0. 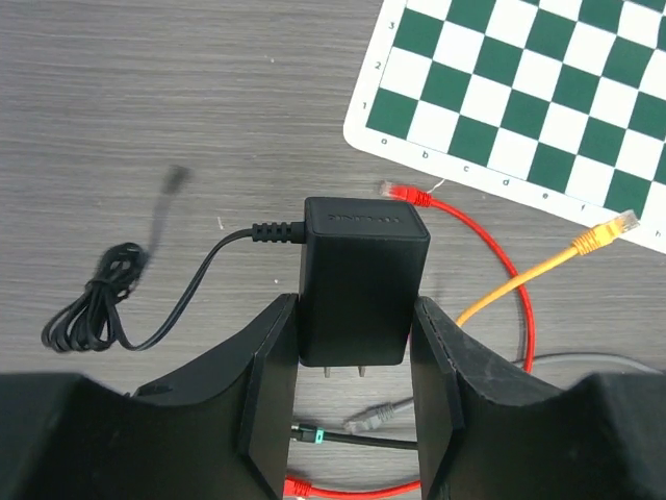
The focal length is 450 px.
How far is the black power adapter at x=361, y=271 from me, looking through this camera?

Around 12.6 centimetres

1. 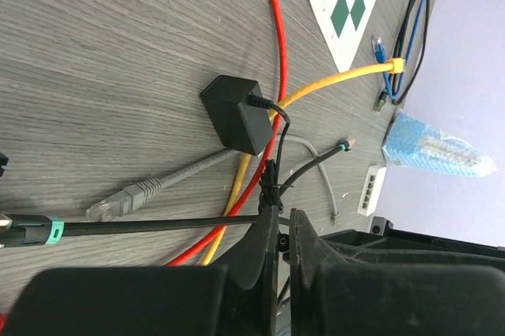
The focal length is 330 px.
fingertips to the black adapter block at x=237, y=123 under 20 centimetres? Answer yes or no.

Yes

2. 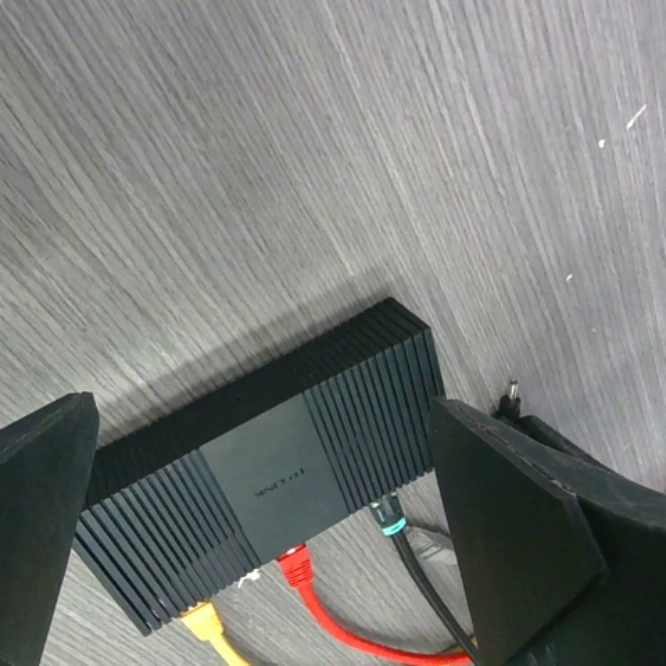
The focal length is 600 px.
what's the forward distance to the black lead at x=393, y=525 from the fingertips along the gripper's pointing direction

Around 2.0 centimetres

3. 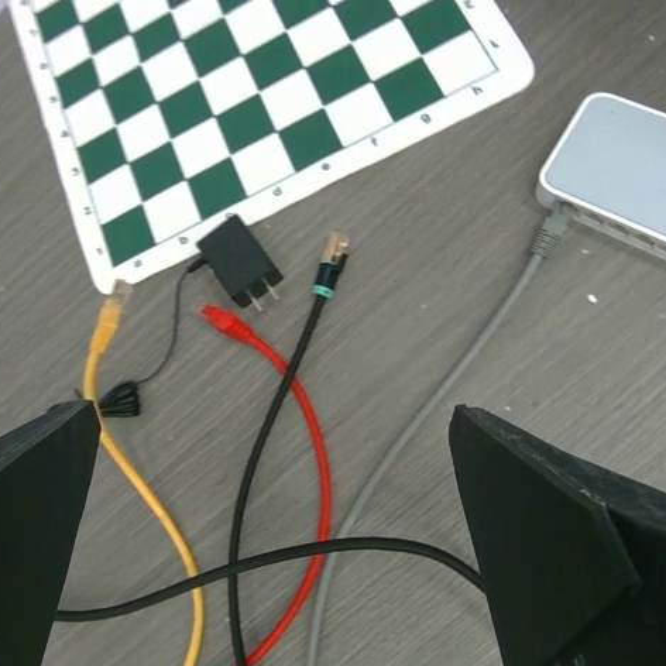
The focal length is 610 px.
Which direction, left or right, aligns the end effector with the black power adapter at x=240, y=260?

Left

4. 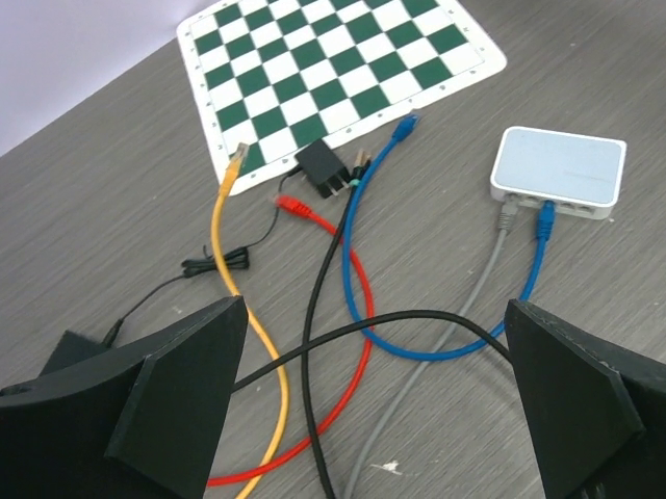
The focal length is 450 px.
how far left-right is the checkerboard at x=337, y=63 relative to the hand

Left by 4.8 centimetres

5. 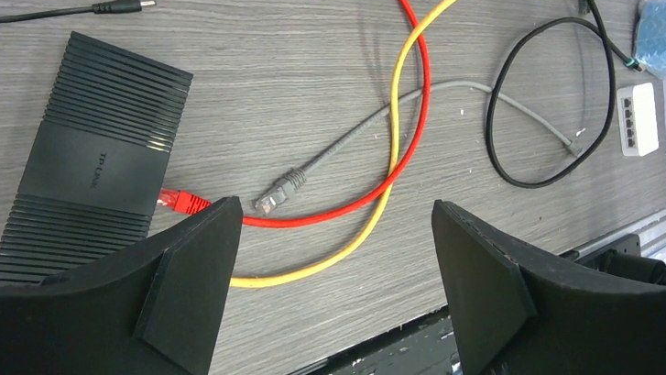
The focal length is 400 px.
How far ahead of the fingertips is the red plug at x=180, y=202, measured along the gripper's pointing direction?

Around 5.4 centimetres

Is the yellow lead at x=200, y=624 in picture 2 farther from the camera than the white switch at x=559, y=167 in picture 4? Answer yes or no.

No

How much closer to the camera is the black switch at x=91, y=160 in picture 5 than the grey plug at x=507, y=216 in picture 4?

17.2 centimetres

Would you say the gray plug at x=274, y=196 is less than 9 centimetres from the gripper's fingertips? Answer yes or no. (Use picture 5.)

No

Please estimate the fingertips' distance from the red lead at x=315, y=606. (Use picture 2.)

Around 15.8 centimetres

